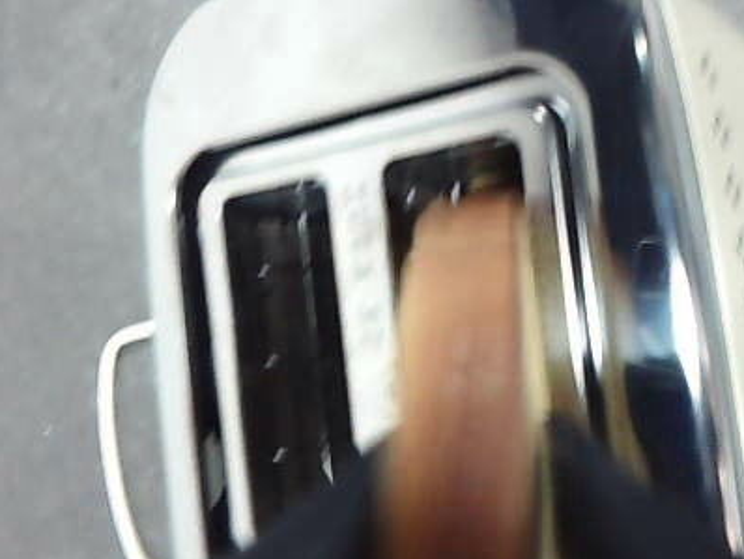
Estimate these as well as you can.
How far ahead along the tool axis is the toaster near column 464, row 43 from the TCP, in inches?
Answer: Around 3.2 inches to go.
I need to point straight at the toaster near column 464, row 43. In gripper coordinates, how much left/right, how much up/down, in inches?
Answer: It's 0.2 inches left and 2.1 inches up.
